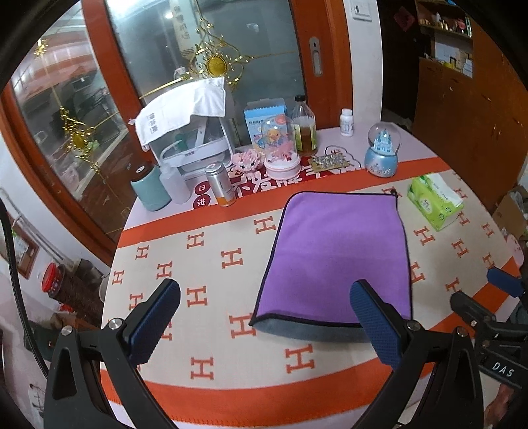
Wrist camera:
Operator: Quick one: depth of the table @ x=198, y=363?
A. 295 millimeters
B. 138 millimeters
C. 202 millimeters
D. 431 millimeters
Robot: A
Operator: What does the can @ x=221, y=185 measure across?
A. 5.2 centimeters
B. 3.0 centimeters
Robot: A
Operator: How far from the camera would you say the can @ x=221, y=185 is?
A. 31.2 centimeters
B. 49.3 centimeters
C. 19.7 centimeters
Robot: B
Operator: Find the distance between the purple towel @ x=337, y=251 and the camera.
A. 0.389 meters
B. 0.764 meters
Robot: A
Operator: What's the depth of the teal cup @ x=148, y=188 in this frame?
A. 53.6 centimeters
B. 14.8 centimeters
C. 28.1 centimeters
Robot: A
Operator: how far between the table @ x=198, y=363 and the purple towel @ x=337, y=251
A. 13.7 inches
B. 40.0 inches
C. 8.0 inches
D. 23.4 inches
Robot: A
